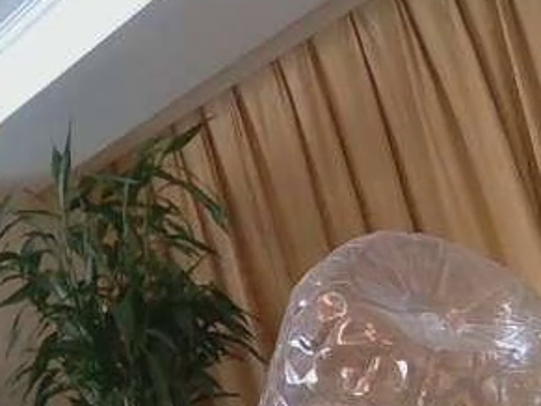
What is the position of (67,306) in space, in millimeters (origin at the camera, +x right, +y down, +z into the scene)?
(-590, 302, 2094)

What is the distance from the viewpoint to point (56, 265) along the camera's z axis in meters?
2.293

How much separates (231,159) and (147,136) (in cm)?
39.6

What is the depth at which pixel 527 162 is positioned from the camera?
2183 mm

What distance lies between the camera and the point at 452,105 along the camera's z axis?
2331mm

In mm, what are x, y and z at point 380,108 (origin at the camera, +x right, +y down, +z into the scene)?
(367, -310, 2482)

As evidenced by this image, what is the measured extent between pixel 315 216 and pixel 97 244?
0.765 m

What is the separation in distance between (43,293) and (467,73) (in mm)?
1465

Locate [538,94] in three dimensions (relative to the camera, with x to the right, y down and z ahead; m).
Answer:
(0.787, -0.317, 2.182)

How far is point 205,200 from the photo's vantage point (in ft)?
7.616

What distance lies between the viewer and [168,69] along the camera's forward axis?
244.7 cm

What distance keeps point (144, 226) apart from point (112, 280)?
22.9 centimetres

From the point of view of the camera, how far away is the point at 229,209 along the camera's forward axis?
281.4 cm

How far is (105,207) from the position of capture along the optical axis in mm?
2319

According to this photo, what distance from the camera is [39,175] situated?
9.783 ft

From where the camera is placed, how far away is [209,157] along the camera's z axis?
9.564 feet

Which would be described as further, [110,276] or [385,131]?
[385,131]

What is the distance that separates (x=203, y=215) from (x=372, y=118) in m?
0.790

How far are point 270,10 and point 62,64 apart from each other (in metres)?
0.647
